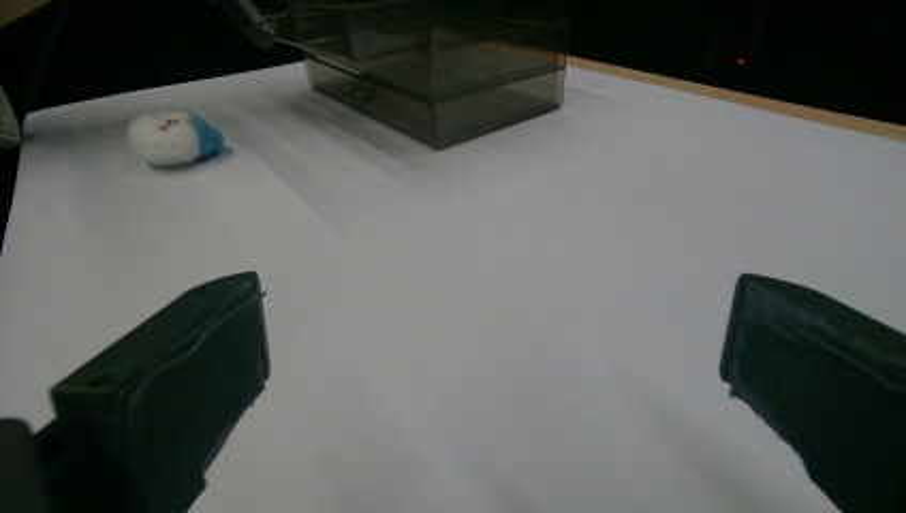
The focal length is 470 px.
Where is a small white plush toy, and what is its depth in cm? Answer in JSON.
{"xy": [174, 140], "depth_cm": 32.4}
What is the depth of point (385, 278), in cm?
22.0
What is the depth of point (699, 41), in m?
1.703
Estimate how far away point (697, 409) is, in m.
0.153
